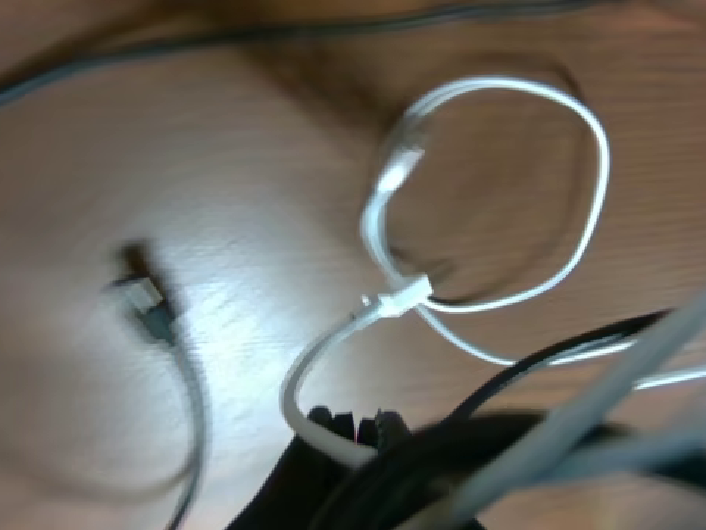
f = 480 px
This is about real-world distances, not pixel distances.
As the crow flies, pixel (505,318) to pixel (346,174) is 10.6 centimetres.
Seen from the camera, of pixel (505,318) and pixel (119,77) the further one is pixel (505,318).
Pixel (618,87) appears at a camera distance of 18.9 centimetres.
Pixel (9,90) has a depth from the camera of 14.0 centimetres.
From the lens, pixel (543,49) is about 17.5 centimetres away.
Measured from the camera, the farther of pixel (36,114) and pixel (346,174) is pixel (346,174).
